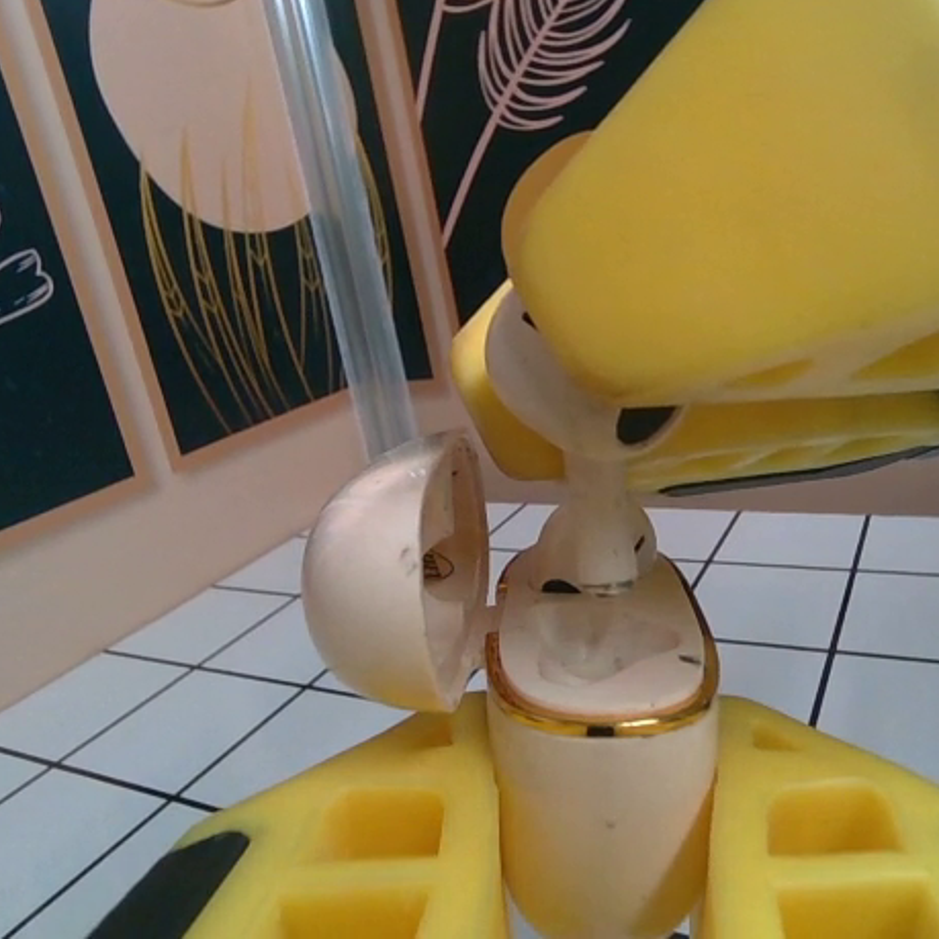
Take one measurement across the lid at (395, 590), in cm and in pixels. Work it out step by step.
Real size ~ 2.5 cm
Endpoints: (392, 452), (399, 706)
Size in pixels = sqrt((399 - 392)**2 + (706 - 452)**2) = 254 px
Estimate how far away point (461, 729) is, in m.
0.078
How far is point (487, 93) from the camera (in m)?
0.707
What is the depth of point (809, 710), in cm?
40.7
